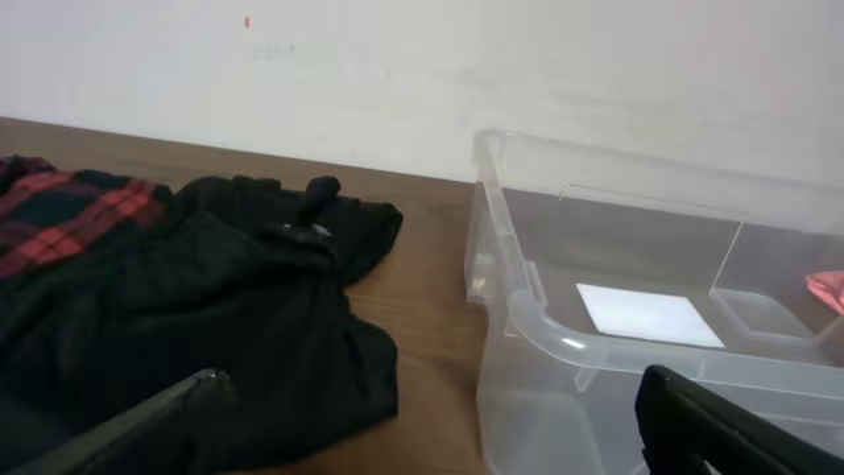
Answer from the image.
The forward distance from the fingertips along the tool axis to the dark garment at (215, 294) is 15 cm.
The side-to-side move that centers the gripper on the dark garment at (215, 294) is 13 cm to the left.
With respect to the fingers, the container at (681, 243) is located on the right.
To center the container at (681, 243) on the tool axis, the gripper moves 27 cm to the right and 13 cm down.
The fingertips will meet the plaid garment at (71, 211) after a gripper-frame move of 29 cm to the left, 6 cm down and 25 cm forward.
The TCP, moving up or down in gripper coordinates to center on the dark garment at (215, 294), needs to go 8 cm down.
